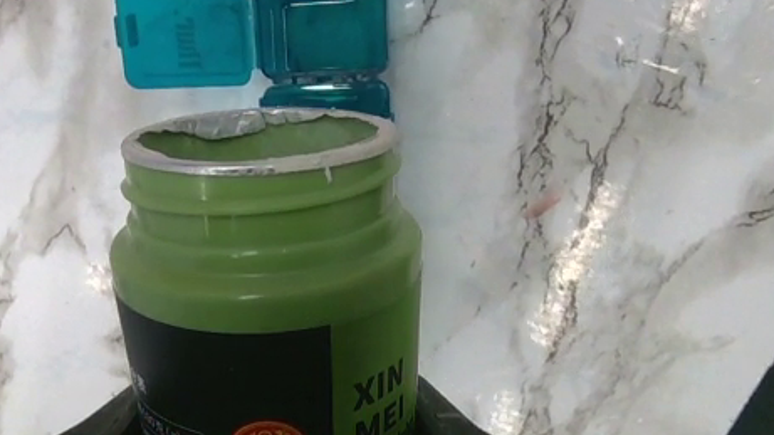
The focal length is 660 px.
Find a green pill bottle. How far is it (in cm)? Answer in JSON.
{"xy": [266, 254], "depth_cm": 8.5}
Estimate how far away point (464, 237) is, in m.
0.223
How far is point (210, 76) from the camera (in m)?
0.191
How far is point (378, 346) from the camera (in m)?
0.094
